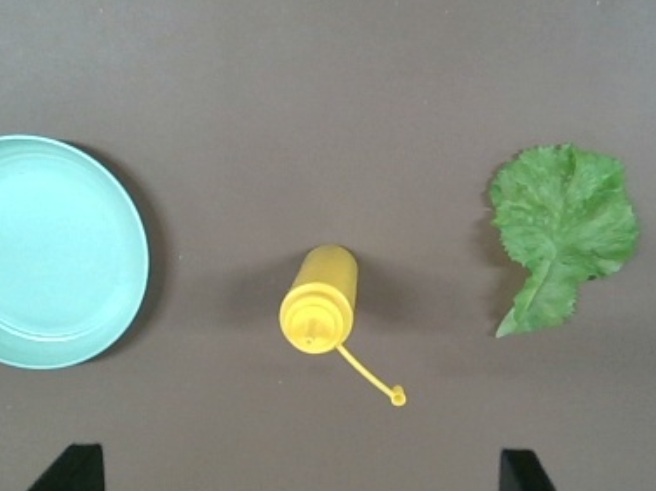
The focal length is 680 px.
Camera's view: is rightward or leftward the way to push the leaf so it ends up touching the yellow squeeze bottle located at [319, 303]? -> leftward
Cropping in from just one edge, from which edge, bottom or top, would the yellow squeeze bottle located at [319, 303] survive longer than the leaf? -> top
If you crop this photo a little at a time from the bottom edge, which of the leaf or the yellow squeeze bottle located at [319, 303] gets cut off first? -> the yellow squeeze bottle
If this image were shown on a transparent display and viewed from its front, is the leaf to the left or right of the yellow squeeze bottle located at [319, 303]? -> right
